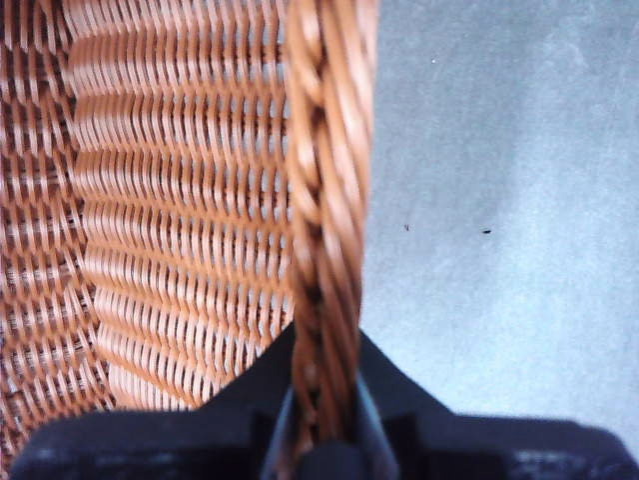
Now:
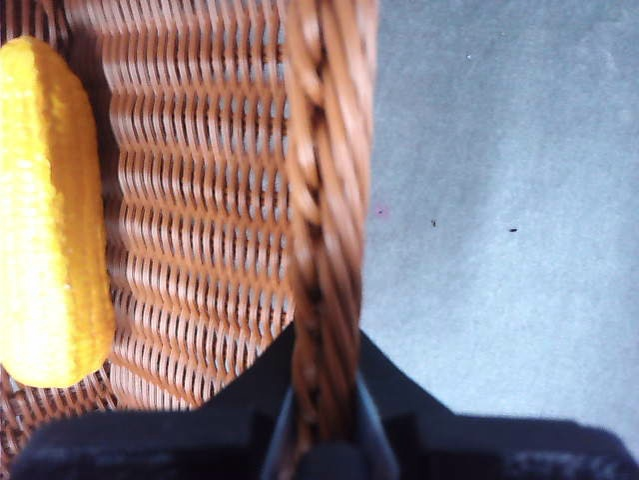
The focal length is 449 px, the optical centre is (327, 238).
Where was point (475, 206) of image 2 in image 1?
[447, 209]
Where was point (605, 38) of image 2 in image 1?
[573, 32]
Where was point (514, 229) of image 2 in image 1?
[488, 231]
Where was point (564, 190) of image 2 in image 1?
[538, 189]
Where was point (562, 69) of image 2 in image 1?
[529, 67]
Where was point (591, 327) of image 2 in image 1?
[574, 328]
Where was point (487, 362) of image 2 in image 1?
[467, 366]
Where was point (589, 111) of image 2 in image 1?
[560, 108]
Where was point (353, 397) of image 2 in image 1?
on the gripper
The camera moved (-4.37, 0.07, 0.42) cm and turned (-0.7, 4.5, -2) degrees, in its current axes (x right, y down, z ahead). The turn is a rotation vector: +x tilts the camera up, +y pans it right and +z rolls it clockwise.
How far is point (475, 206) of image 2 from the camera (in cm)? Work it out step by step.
Same point in image 1: (447, 209)
Lens distortion: small
Without the rotation = (447, 209) rotated by (0.7, -4.5, 2) degrees = (411, 208)
Disparity in x = 411 − 475 = -64 px
Pixels from centre = 411 − 327 = 84 px
Depth = (focal length × move right − pixels from centre × move ahead) / disparity = (449 × (-4.37) − 84 × 0.42) / (-64) = (-1962.13 − 35.28) / (-64) = -1997.41 / (-64) = 31.2 cm
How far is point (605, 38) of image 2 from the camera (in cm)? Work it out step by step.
Same point in image 1: (573, 32)
Lens distortion: small
Without the rotation = (573, 32) rotated by (0.7, -4.5, 2) degrees = (537, 41)
Disparity in x = 537 − 605 = -68 px
Pixels from centre = 537 − 327 = 210 px
Depth = (focal length × move right − pixels from centre × move ahead) / disparity = (449 × (-4.37) − 210 × 0.42) / (-68) = (-1962.13 − 88.2) / (-68) = -2050.33 / (-68) = 30.2 cm
